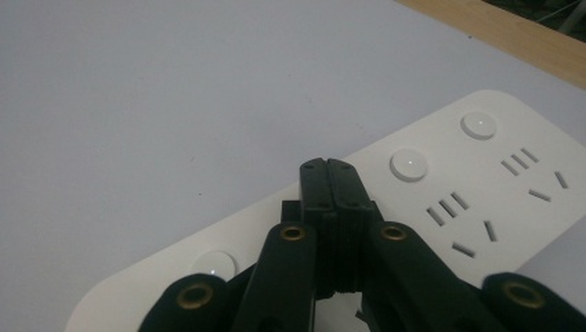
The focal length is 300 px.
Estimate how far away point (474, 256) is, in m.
0.10
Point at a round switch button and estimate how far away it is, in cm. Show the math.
Position in the image: (409, 165)
Opposite edges: (390, 166), (427, 166)
Apparent size = 427 - 390 = 37 px
Physical size ≈ 1.5 cm
Depth = focal length * physical size / apparent size = 300 * 1.5 / 37 = 12.2 cm
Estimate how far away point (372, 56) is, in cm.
21.6
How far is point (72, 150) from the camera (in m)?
0.17
